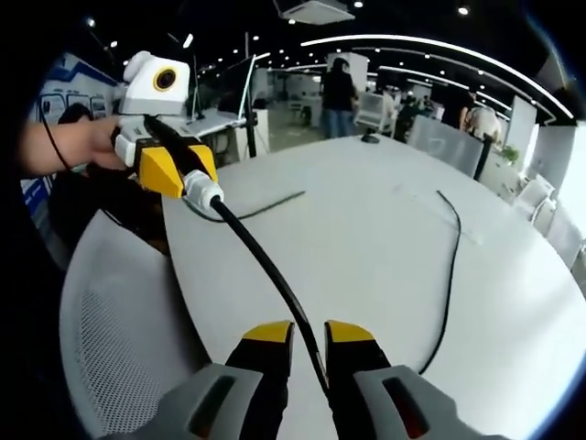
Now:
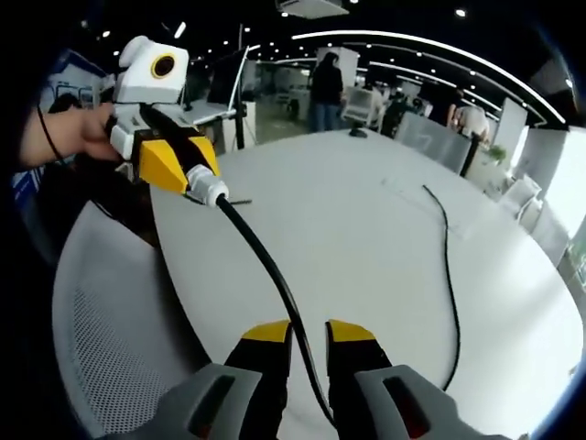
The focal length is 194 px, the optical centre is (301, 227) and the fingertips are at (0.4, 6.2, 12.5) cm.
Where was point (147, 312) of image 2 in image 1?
[155, 315]
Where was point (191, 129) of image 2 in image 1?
[192, 138]
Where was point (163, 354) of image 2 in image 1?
[167, 354]
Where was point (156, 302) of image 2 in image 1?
[164, 306]
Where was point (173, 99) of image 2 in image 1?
[176, 110]
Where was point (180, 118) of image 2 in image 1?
[182, 128]
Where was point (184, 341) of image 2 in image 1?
[189, 343]
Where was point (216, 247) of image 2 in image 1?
[225, 256]
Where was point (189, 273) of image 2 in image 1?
[197, 280]
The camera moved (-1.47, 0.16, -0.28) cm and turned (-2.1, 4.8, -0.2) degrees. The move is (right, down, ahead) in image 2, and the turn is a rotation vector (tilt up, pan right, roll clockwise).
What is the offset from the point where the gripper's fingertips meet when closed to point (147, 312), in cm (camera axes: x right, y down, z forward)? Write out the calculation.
In image 1: (155, 315)
Lens distortion: noticeable, but triangulation still works here
Corrected for the turn = (155, 315) rotated by (2.1, -4.8, 0.2) degrees = (130, 312)
Shift in x = 130 - 147 = -17 px
Pixels from centre = 130 - 301 = -171 px
Depth = (focal length * move right - pixels from centre * move ahead) / shift = (194 * (-1.47) - (-171) * (-0.28)) / (-17) = (-285.18 - 47.88) / (-17) = -333.06 / (-17) = 19.6 cm
Right of the camera ≈ -22.5 cm
Down from the camera ≈ 12.4 cm
Offset = (right, down, depth) - fingertips = (-22.5, 12.4, 19.6) - (0.4, 6.2, 12.5) = (-22.9, 6.2, 7.1) cm
Is that point where the fingertips would close? no
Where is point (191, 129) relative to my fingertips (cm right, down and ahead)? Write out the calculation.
In image 1: (192, 138)
Lens distortion: noticeable, but triangulation still works here
Corrected for the turn = (192, 138) rotated by (2.1, -4.8, 0.2) degrees = (168, 124)
Shift in x = 168 - 191 = -23 px
Pixels from centre = 168 - 301 = -133 px
Depth = (focal length * move right - pixels from centre * move ahead) / shift = (194 * (-1.47) - (-133) * (-0.28)) / (-23) = (-285.18 - 37.24) / (-23) = -322.42 / (-23) = 14.0 cm
Right of the camera ≈ -10.0 cm
Down from the camera ≈ -8.9 cm
Offset = (right, down, depth) - fingertips = (-10.0, -8.9, 14.0) - (0.4, 6.2, 12.5) = (-10.4, -15.1, 1.5) cm
Is that point where the fingertips would close? no
